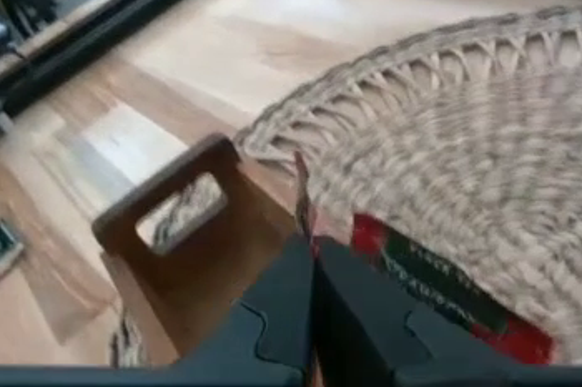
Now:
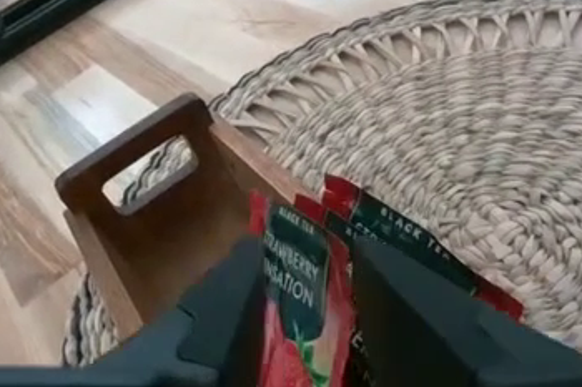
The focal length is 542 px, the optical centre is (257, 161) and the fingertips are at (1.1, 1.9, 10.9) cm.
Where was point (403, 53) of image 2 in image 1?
[422, 80]
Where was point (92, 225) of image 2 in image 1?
[127, 263]
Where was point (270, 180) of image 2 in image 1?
[296, 214]
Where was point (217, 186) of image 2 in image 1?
[245, 222]
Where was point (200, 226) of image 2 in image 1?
[229, 262]
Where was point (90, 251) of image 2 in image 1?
[126, 289]
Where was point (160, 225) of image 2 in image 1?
[191, 262]
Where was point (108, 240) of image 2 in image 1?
[143, 277]
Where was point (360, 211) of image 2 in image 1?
[387, 244]
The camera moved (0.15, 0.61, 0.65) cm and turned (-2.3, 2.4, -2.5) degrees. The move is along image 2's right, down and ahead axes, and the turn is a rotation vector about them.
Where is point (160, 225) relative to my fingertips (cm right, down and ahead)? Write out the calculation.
Match in image 1: (191, 262)
Lens distortion: small
With the camera's turn undone = (191, 262) rotated by (2.3, -2.4, 2.5) degrees = (164, 237)
Disparity in y = 237 − 225 = 12 px
Pixels from centre = 237 − 161 = 76 px
Depth = (focal length × move down − pixels from centre × move ahead) / disparity = (542 × 0.61 − 76 × 0.65) / 12 = (330.62 − 49.4) / 12 = 281.22 / 12 = 23.4 cm
Right of the camera = (x − centre x) × depth / focal length = (160 − 257) × 23.4 / 542 = -4.2 cm
Down from the camera = (y − centre y) × depth / focal length = (225 − 161) × 23.4 / 542 = 2.8 cm
From the fingertips = (right, down, depth) − fingertips = (-4.2, 2.8, 23.4) − (1.1, 1.9, 10.9) = (-5.3, 0.9, 12.5) cm
Between the fingers? no
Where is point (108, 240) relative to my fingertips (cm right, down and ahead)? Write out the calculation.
Match in image 1: (143, 277)
Lens distortion: small, but the shift is too small to rely on once the turn is undone
Depth by eye ≈ 22.6 cm
Right of the camera = (x − centre x) × depth / focal length = (108 − 257) × 22.6 / 542 = -6.2 cm
Down from the camera = (y − centre y) × depth / focal length = (240 − 161) × 22.6 / 542 = 3.3 cm
From the fingertips = (right, down, depth) − fingertips = (-6.2, 3.3, 22.6) − (1.1, 1.9, 10.9) = (-7.3, 1.4, 11.7) cm
Between the fingers? no
